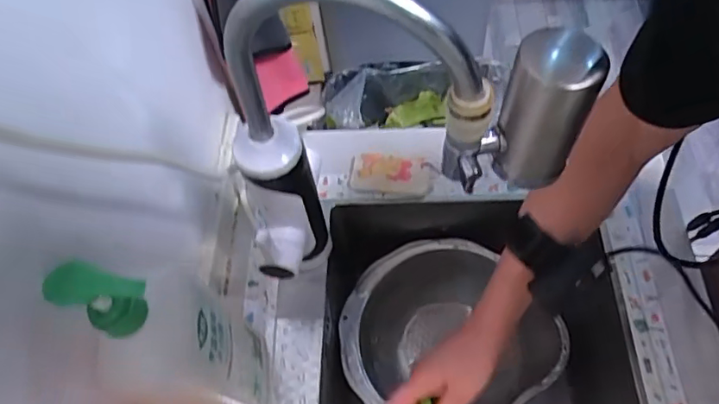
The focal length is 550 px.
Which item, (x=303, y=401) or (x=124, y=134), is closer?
(x=303, y=401)

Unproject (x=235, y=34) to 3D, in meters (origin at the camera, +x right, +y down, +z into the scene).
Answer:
(-0.075, -0.102, 0.333)

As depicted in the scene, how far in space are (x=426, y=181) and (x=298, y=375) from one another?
0.258m

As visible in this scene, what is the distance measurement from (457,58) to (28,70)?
0.455 m

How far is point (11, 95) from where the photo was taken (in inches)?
22.18

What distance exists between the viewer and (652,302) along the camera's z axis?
562 mm

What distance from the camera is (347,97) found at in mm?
736

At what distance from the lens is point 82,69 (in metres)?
0.568

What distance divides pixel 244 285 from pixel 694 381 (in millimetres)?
462

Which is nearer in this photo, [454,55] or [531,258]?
[454,55]

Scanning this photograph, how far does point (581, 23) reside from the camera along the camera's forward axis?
1.837 metres

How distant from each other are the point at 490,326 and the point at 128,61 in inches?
17.80

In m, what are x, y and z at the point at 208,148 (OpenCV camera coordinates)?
(-0.172, -0.063, 0.639)

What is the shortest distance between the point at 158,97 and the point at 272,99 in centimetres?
16.9

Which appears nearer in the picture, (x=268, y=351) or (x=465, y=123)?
(x=465, y=123)

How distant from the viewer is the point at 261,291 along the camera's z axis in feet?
1.980

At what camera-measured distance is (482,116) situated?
1.083 feet

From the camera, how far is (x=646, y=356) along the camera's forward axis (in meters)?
0.529

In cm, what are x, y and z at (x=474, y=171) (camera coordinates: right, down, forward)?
(7.8, -2.1, 36.6)

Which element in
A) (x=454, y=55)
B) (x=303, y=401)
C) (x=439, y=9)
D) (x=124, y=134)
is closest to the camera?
(x=454, y=55)

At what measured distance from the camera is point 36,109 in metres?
0.576

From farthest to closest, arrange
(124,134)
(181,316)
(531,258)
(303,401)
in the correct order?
(124,134) → (303,401) → (531,258) → (181,316)

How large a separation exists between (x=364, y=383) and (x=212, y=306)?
25.4 centimetres
